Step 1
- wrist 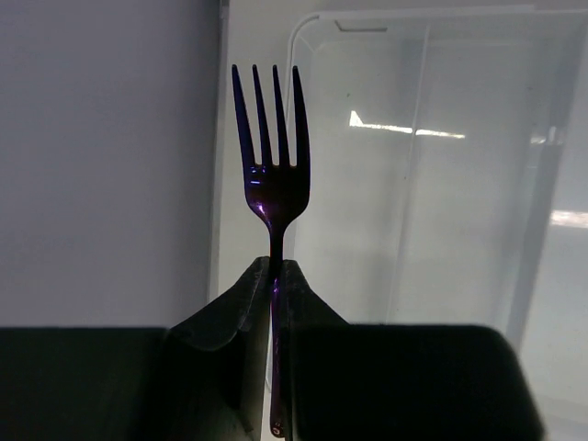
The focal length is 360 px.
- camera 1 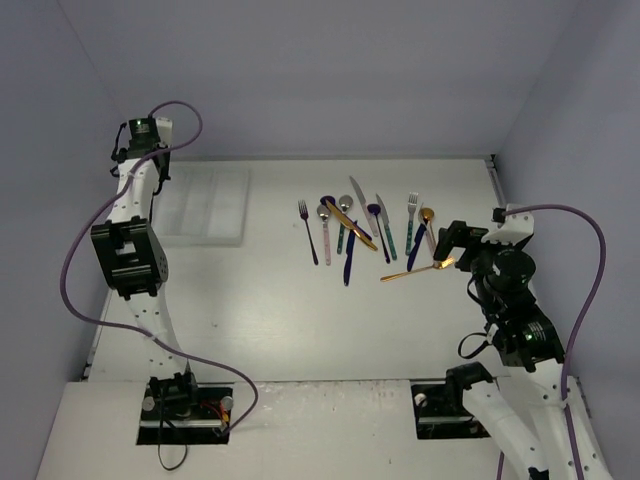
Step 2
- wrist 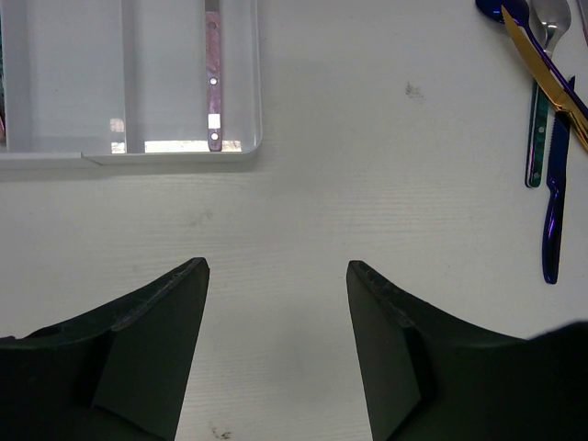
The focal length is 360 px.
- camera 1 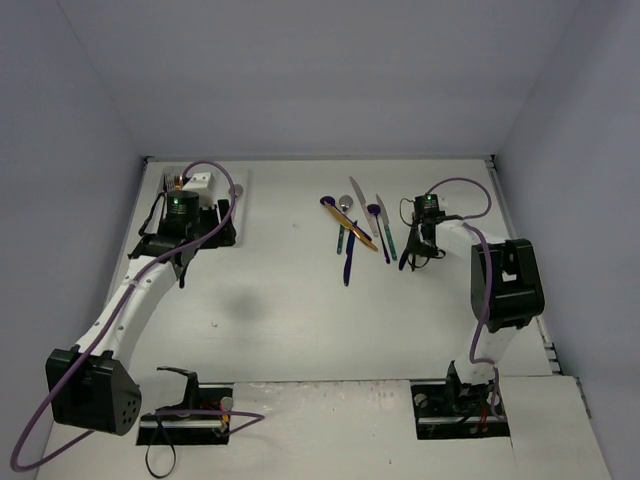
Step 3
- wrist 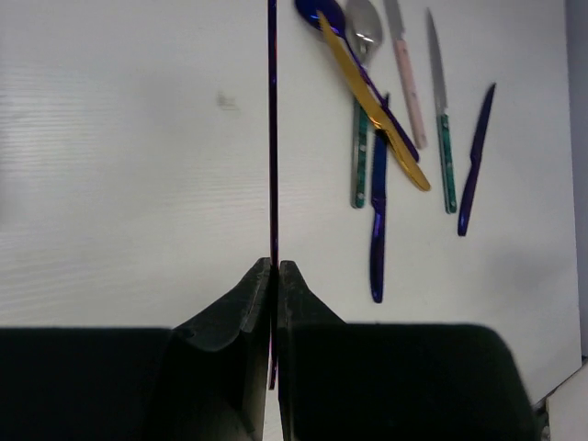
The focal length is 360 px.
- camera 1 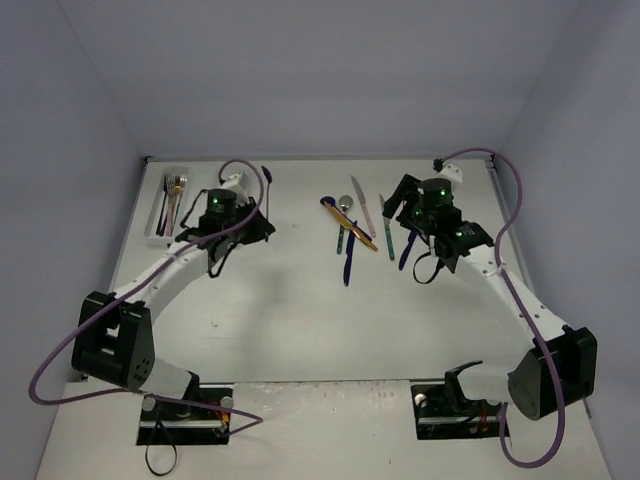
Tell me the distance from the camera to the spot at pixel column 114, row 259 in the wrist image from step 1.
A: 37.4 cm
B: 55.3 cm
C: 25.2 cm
C
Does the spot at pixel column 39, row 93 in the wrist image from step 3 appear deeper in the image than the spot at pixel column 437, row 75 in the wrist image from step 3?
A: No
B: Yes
A
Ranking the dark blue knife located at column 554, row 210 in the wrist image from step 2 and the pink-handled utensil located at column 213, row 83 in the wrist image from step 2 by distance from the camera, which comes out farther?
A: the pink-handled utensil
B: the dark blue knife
B
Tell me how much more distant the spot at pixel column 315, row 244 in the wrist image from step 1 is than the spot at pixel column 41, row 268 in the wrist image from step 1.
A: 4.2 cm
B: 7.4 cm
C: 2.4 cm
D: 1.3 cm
B
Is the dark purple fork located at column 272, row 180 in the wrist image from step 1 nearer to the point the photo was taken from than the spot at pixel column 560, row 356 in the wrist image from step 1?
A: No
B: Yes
B
